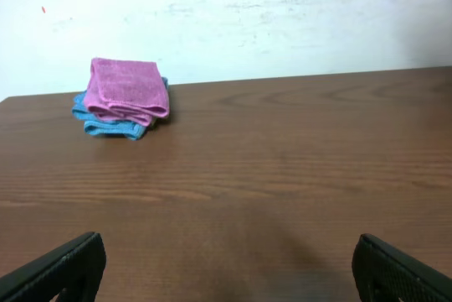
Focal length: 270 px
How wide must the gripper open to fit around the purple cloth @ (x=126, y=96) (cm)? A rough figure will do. Approximately 12 cm.
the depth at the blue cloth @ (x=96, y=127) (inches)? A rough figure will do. Approximately 17 in.
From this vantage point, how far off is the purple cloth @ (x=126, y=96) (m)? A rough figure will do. Approximately 0.42 m.
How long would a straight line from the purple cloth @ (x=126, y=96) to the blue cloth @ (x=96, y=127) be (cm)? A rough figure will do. Approximately 8 cm.
